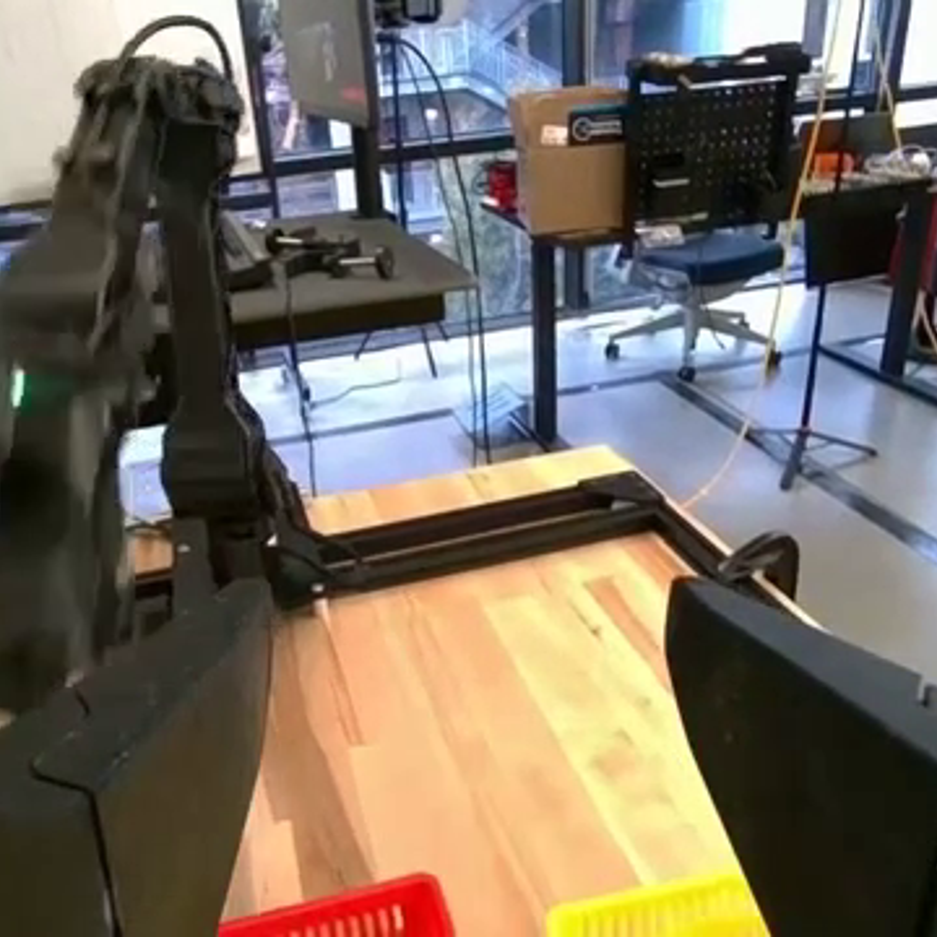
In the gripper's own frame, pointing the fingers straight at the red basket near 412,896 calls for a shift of 0.006 meters left and 0.275 meters down.
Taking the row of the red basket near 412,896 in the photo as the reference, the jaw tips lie above it.
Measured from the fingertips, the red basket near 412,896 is 0.344 meters away.
